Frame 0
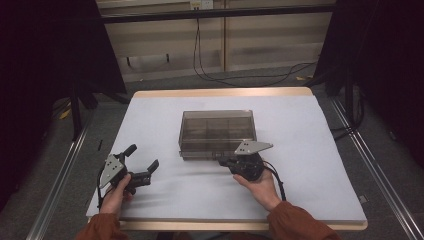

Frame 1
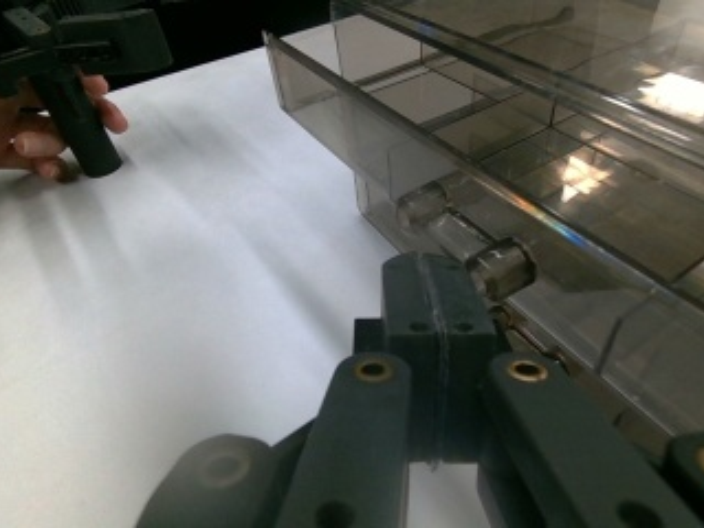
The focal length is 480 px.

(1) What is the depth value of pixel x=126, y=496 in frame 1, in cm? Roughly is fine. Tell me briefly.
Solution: Its depth is about 16 centimetres.
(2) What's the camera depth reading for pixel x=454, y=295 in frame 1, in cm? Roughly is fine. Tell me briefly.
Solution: Maybe 8 centimetres.
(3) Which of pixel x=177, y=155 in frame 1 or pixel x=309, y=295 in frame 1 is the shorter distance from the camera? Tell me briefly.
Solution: Pixel x=309, y=295 in frame 1, it seems.
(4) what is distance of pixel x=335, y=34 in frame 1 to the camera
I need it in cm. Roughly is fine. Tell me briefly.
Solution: About 18 centimetres.
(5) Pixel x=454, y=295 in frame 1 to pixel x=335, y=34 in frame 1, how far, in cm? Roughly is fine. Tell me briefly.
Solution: Close to 13 centimetres.
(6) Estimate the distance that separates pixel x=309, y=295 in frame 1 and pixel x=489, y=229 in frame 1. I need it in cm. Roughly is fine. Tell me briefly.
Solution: Best guess: 13 centimetres.
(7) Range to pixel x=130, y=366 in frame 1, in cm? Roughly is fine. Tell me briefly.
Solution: The camera is 20 centimetres from pixel x=130, y=366 in frame 1.
